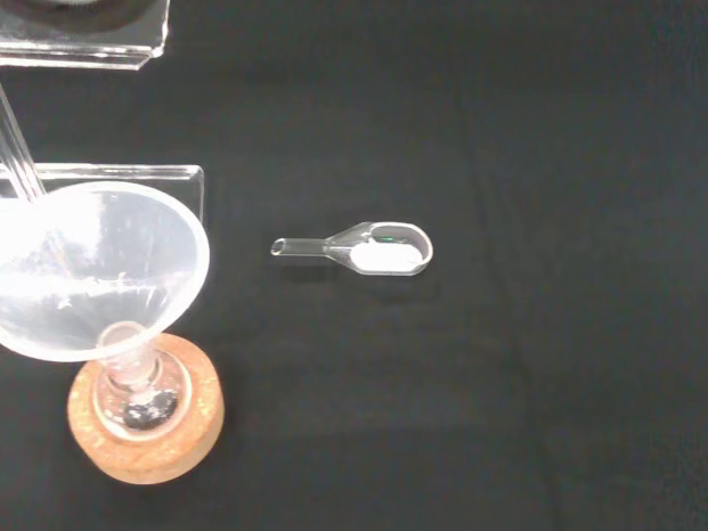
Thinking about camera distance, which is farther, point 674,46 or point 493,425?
point 674,46

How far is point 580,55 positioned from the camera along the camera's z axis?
2.018 ft

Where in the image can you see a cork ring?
(151, 459)

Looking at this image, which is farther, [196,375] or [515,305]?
[515,305]

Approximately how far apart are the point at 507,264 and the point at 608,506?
0.166 m

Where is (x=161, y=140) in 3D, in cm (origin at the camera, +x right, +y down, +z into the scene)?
(-14.5, -9.4, 52.7)

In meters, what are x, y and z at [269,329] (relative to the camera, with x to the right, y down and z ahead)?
(-0.054, 0.042, 0.447)

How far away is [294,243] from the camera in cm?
48.3

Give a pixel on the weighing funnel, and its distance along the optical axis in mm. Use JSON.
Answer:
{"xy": [367, 246], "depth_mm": 483}

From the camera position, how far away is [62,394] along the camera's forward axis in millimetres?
419

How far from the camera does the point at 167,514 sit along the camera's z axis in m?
0.386

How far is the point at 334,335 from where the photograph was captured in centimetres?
44.7

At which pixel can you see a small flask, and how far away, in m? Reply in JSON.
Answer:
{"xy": [133, 389], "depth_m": 0.366}

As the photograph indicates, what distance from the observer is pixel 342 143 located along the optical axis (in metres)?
0.538

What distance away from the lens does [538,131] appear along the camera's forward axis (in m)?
0.558

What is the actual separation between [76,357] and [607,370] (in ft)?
1.056

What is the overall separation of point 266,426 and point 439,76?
0.331 metres

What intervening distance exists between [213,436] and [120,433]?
0.174 feet

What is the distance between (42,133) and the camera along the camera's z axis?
523mm

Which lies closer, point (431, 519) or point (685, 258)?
point (431, 519)
